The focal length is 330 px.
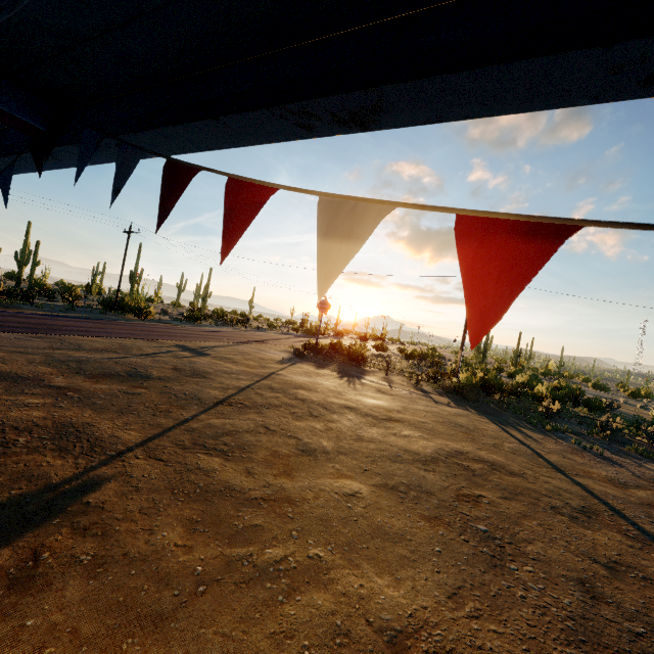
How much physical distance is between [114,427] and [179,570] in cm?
449

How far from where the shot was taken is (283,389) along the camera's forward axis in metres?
13.3

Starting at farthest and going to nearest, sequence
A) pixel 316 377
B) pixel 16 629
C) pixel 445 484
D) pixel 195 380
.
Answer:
pixel 316 377, pixel 195 380, pixel 445 484, pixel 16 629

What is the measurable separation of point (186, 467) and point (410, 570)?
418 centimetres

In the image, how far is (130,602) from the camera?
10.9ft

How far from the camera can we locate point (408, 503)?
6.40m

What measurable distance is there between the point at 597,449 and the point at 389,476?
38.3ft

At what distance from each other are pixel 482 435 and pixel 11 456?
43.8 ft

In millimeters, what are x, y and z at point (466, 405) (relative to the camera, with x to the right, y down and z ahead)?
(7918, 4438, 18562)

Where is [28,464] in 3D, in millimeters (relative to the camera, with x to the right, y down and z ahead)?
(-4863, 2236, 5320)

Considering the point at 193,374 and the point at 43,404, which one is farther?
the point at 193,374

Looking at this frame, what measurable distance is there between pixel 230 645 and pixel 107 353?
43.2 ft

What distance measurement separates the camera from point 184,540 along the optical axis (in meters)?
4.35

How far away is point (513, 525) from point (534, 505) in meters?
1.50

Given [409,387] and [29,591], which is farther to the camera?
[409,387]

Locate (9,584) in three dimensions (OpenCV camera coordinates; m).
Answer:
(-3.22, 2.61, 3.32)

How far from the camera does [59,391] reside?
8617 mm

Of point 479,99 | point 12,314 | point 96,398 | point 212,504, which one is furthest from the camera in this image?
point 12,314

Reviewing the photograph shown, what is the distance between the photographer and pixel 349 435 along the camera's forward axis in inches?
376

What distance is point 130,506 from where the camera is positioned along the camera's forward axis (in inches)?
188

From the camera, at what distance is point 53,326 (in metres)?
16.6

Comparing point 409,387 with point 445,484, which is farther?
point 409,387

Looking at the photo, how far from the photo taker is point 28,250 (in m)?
41.5
